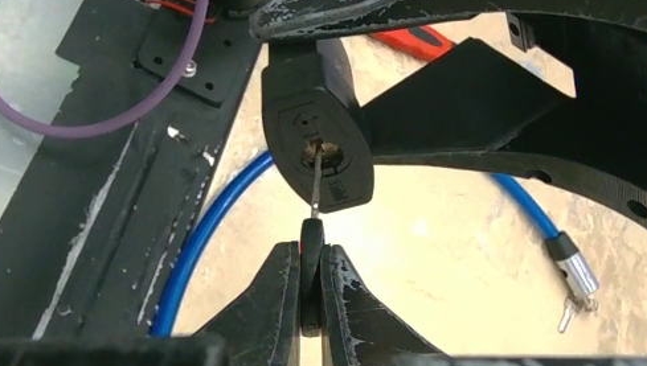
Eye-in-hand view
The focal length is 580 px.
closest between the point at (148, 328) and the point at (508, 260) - the point at (148, 328)
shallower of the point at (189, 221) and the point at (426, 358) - the point at (426, 358)
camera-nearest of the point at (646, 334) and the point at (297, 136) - the point at (297, 136)
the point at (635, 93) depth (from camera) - 16.3 centimetres
